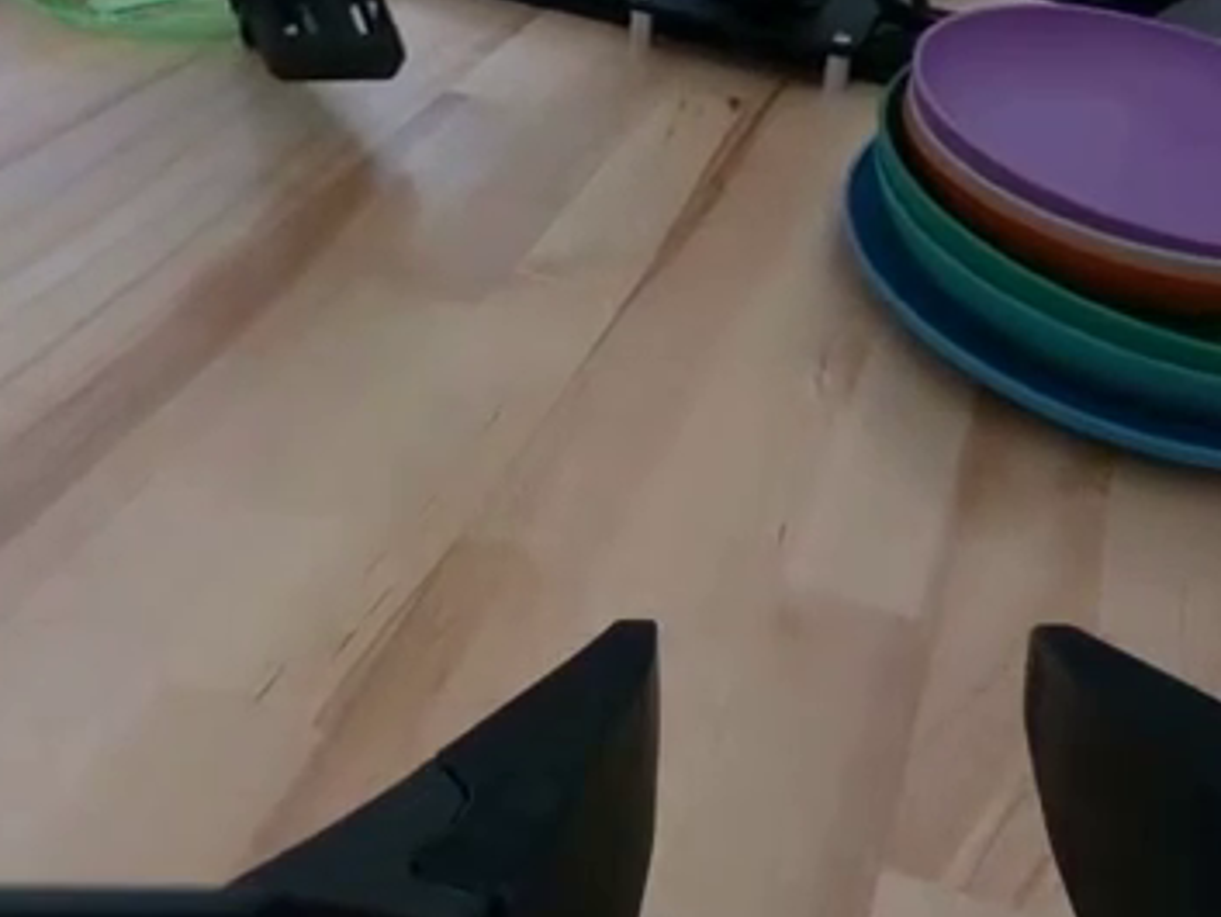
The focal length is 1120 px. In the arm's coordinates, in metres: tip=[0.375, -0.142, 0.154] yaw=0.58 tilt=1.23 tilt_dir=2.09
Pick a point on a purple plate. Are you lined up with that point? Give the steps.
Purple plate: at (1157, 129)
Where the gripper would land if it went straight down: below the picture
Gap right in the picture ≈ 0.154 m
Gap up in the picture ≈ 0.351 m
Picture right, in the arm's axes = (cos(yaw), sin(yaw)) = (cos(0.58), sin(0.58)) = (0.836, 0.548)
Picture up, in the arm's axes = (-sin(yaw), cos(yaw)) = (-0.548, 0.836)
Move = gap right × picture right + gap up × picture up = 0.154 × (0.836, 0.548) + 0.351 × (-0.548, 0.836) = (-0.064, 0.378) m
Target = tip + move = (0.375, -0.142) + (-0.064, 0.378) = (0.311, 0.236) m
Distance to move = √((-0.064)² + 0.378²) = 0.383 m
Lined up (within 0.02 m)? 0.383 ≥ 0.02, so no
